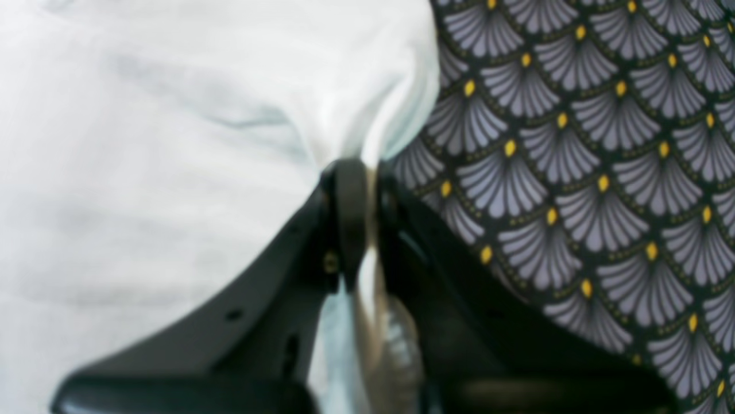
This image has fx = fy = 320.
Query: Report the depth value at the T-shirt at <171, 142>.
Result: 0.118 meters
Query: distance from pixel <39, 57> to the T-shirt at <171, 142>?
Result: 0.080 meters
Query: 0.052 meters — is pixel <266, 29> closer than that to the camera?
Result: Nope
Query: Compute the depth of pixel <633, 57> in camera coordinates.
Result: 0.126 meters
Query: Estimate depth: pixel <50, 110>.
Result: 0.128 meters
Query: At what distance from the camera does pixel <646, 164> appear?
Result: 0.119 meters
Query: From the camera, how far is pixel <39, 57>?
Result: 0.132 meters
